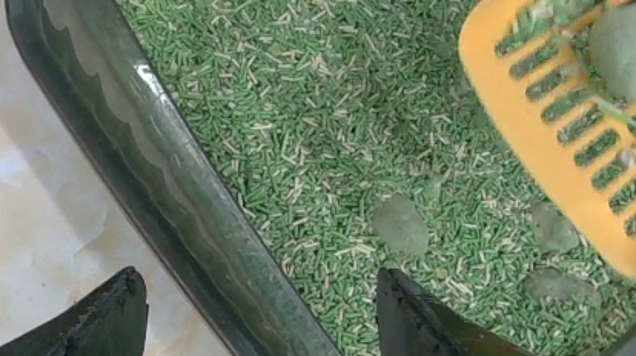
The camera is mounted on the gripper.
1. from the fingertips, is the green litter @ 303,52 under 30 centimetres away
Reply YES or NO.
YES
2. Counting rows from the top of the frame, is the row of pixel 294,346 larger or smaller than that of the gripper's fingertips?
larger
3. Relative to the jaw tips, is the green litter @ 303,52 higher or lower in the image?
higher
